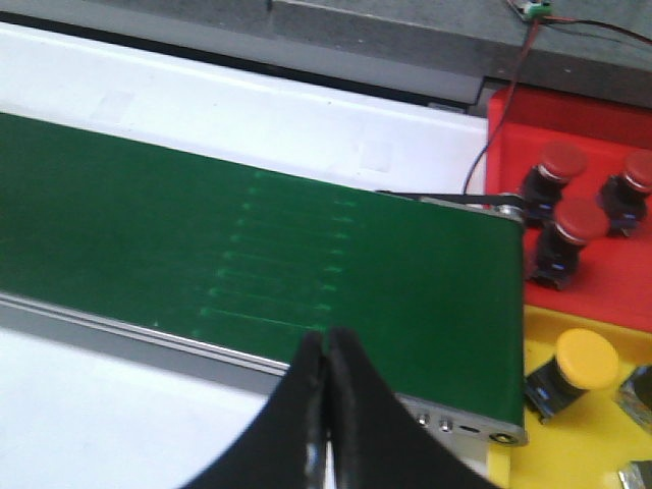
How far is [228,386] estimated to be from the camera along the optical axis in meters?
0.364

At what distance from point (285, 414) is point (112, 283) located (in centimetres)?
28.2

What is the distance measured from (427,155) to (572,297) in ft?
0.640

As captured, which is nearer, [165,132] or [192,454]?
[192,454]

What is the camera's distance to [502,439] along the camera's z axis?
0.294 meters

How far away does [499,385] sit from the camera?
298 mm

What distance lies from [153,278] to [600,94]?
429mm

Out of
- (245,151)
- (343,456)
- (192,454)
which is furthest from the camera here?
(245,151)

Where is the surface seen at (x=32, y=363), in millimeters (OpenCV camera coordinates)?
(-212, 95, 369)

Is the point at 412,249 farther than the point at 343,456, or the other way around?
the point at 412,249

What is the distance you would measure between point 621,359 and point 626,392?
0.127 feet

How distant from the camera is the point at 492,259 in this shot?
13.76 inches

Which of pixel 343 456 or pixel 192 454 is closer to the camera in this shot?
pixel 343 456

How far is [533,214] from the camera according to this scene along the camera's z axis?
43.5cm

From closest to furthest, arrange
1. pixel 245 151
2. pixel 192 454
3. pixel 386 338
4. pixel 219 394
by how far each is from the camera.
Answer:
pixel 386 338 < pixel 192 454 < pixel 219 394 < pixel 245 151

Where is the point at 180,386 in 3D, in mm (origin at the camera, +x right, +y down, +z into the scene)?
(-102, 110, 362)

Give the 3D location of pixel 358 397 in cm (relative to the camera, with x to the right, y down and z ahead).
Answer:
(0.6, 2.7, 8.2)

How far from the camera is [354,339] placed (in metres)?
0.105

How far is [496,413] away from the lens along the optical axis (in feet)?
0.950

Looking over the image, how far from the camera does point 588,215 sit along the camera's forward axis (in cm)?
36.4

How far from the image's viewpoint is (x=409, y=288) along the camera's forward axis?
33.4 cm

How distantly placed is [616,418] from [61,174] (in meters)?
0.441

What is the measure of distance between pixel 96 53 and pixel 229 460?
61.2cm
